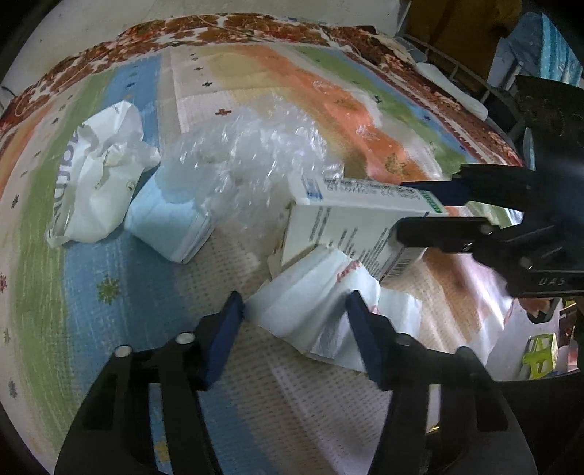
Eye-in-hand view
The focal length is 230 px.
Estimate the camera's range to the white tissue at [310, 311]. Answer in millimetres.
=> Roughly 114 millimetres.
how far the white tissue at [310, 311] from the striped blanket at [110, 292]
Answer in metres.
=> Roughly 0.140 metres in a straight line.
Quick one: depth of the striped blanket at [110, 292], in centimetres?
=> That's 11.6 centimetres.
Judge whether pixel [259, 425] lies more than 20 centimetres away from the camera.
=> Nope
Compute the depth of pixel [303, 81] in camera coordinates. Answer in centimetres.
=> The depth is 31.9 centimetres.
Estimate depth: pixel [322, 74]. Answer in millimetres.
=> Close to 390 millimetres.
